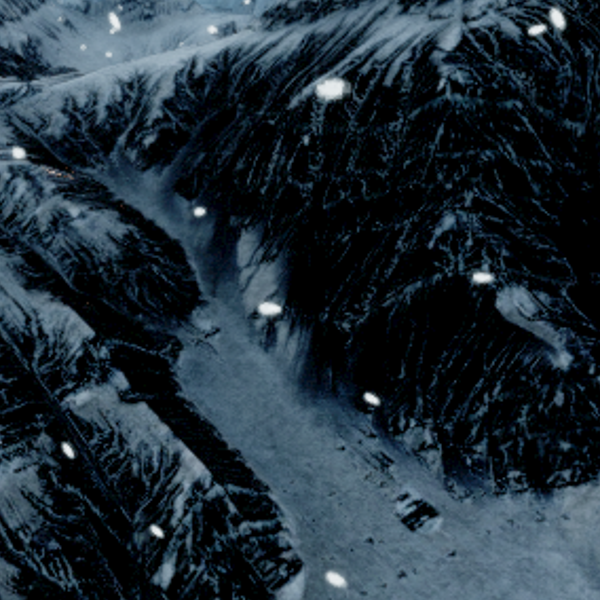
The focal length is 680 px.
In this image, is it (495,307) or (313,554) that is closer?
(313,554)

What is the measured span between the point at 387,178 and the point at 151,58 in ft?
12.4

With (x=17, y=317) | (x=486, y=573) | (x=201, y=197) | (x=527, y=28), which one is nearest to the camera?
(x=486, y=573)

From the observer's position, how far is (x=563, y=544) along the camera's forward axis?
119 inches

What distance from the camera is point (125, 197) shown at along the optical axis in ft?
17.3

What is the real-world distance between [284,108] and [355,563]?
11.0 feet

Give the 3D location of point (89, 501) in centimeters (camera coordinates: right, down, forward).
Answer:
(-105, 101, 314)

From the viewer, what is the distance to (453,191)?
13.1 ft

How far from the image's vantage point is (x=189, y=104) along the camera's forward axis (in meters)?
5.76

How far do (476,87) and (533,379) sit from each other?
5.42 feet

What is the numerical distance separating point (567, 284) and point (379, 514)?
1539 millimetres

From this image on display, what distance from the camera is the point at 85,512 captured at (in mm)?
3115

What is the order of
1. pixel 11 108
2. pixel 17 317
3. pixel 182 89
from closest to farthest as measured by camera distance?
pixel 17 317 → pixel 182 89 → pixel 11 108

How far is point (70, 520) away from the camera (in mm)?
3070

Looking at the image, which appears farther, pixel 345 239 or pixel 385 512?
pixel 345 239

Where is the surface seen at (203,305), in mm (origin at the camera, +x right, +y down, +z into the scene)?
(-633, 50, 4312)

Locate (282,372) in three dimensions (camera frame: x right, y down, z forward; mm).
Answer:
(-121, 430, 3858)

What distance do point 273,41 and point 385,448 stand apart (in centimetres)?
376

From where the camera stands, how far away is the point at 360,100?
4.47 meters

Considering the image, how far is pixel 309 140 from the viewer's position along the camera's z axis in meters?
4.54

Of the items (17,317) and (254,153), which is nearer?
(17,317)

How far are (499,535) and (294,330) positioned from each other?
1.58m

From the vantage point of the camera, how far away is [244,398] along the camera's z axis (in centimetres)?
376
